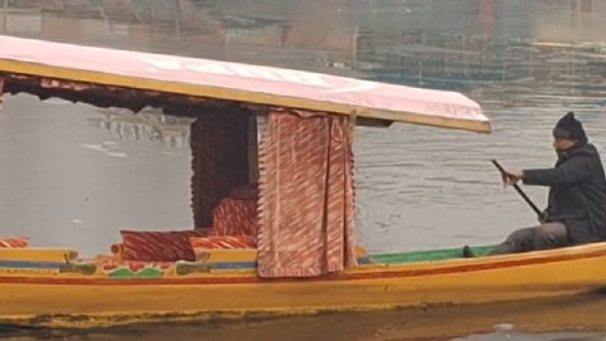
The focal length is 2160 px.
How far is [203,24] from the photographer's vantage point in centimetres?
3797

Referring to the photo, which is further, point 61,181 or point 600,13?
point 600,13

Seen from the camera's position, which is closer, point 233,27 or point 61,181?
point 61,181

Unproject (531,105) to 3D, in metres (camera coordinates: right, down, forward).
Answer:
(2.71, -0.78, 25.68)

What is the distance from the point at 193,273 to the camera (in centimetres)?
1314

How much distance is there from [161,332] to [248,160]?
1.64 meters

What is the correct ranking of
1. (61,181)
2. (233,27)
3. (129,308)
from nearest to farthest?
(129,308)
(61,181)
(233,27)

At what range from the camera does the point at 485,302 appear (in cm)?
1399

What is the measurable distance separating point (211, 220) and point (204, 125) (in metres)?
0.64

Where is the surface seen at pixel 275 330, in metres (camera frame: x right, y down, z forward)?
(-0.17, 0.98, 13.31)

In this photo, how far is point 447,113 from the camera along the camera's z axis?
13.7 meters

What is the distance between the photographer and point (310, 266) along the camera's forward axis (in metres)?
13.3

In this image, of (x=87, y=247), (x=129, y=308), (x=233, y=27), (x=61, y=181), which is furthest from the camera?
(x=233, y=27)

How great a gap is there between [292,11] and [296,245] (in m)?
28.1

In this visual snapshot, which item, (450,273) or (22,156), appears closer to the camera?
(450,273)

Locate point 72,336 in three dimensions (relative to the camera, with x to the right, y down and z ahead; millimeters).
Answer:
(-1387, 1000, 13056)

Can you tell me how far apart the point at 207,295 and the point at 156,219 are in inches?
170

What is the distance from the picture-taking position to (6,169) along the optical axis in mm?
20027

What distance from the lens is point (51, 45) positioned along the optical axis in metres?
13.3

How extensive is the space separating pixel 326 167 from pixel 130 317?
4.93ft

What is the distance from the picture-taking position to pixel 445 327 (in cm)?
1351

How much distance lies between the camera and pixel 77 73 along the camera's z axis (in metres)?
12.7

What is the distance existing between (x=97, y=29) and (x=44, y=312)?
2349 centimetres
